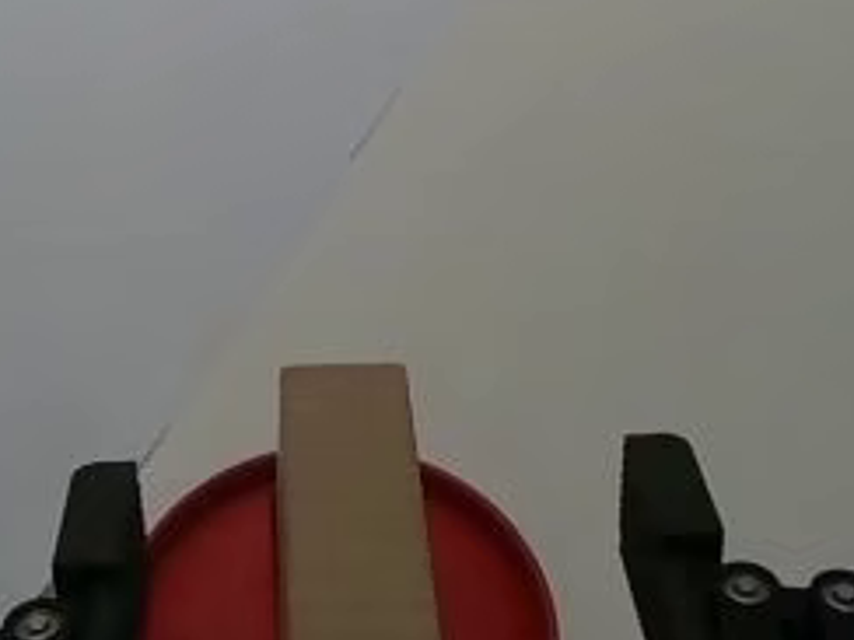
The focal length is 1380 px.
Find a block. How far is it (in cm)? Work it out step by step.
Position in the image: (362, 634)
Opposite edges: (282, 572), (429, 566)
Size in the image = √((429 - 282)² + (572 - 566)²) = 147 px
Real size ≈ 1.7 cm
Distance = focal length × real size / size in the image = 1380 × 1.7 / 147 = 16.0 cm
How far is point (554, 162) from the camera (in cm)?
30.2
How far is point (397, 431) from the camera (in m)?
0.172
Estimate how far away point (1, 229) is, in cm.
27.8
